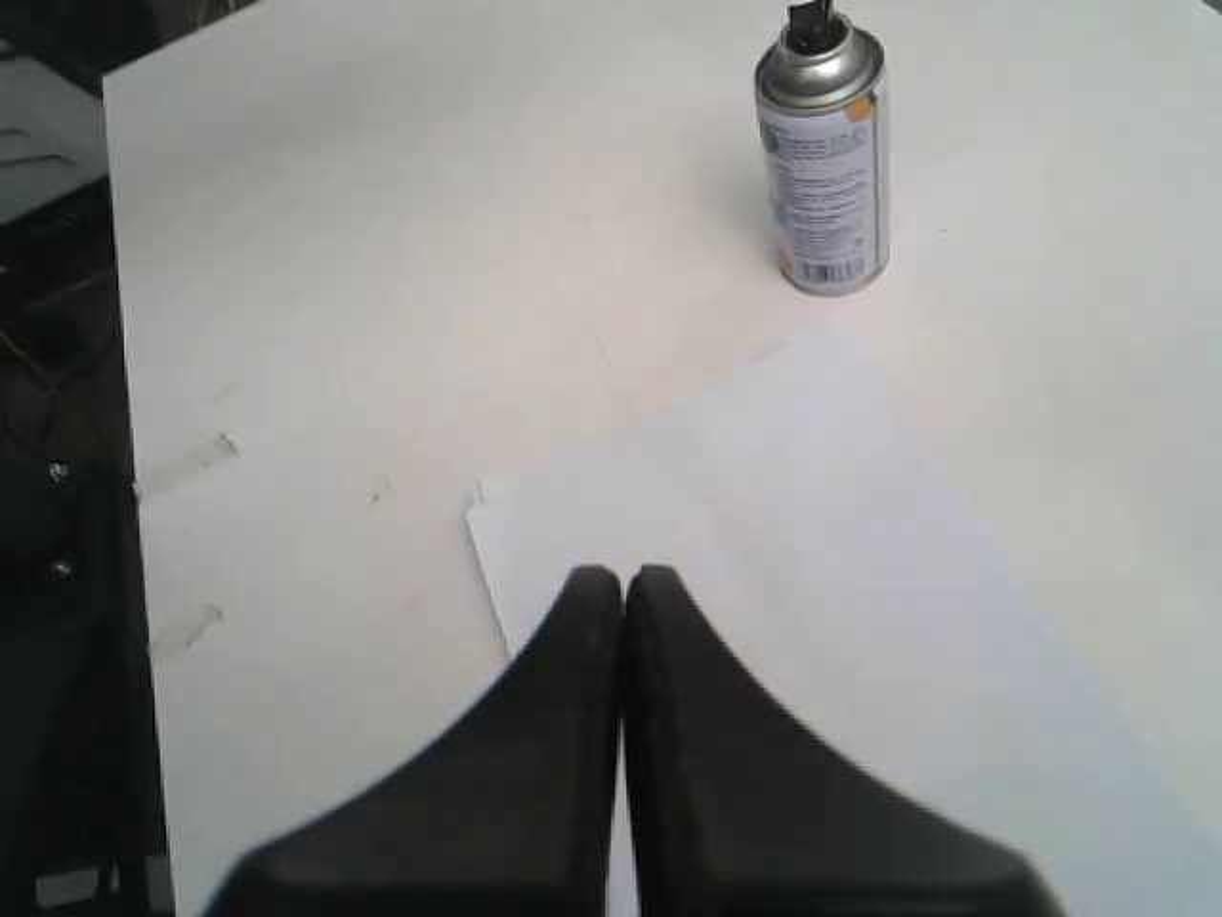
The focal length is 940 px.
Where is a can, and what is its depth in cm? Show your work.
Location: (821, 81)
Opposite edges: (766, 151), (888, 144)
Size in pixels = sqrt((888 - 766)**2 + (151 - 144)**2) = 122 px
Real size ~ 5.7 cm
Distance = focal length * real size / size in pixels = 940 * 5.7 / 122 = 43.9 cm
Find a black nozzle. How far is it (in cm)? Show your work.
Location: (816, 29)
Opposite edges: (789, 27), (844, 27)
Size in pixels = 844 - 789 = 55 px
Real size ~ 2.4 cm
Distance = focal length * real size / size in pixels = 940 * 2.4 / 55 = 41.0 cm
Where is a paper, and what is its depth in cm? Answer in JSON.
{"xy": [804, 514], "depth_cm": 45.1}
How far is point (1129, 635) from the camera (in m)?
0.39
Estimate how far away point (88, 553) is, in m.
0.54
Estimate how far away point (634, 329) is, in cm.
54.2
